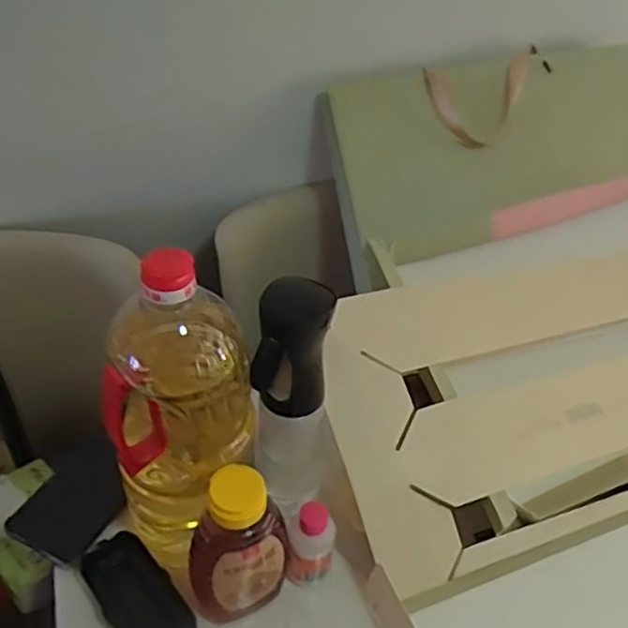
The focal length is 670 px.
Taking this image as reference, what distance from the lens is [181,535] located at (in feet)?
1.85

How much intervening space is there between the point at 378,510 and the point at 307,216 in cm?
43.3

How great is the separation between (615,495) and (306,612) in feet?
0.91

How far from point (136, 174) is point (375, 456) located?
0.66m

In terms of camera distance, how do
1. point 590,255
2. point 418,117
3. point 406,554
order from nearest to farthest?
point 406,554 < point 590,255 < point 418,117

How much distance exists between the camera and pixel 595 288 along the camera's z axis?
26.69 inches

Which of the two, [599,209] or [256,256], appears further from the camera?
[256,256]

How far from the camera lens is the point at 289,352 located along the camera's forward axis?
1.556ft

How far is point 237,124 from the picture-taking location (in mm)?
888

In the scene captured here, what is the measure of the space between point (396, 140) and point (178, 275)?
47.9 centimetres

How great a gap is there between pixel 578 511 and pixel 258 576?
271 mm

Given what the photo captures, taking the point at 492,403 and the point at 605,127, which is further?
the point at 605,127

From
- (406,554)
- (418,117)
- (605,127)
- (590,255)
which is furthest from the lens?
(605,127)

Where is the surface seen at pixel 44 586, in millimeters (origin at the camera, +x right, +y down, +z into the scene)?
(-265, 268, 654)

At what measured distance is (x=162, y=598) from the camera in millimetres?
542

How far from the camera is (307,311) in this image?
0.48m

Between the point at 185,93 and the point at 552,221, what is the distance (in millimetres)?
455

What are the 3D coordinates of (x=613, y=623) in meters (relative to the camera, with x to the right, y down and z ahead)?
(0.269, 0.278, 0.597)

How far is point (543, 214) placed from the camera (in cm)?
72.9

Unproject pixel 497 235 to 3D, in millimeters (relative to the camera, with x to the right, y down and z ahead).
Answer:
(198, -84, 718)

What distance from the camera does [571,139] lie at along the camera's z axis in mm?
883

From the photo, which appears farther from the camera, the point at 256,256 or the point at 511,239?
the point at 256,256

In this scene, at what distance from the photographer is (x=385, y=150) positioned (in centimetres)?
82.4
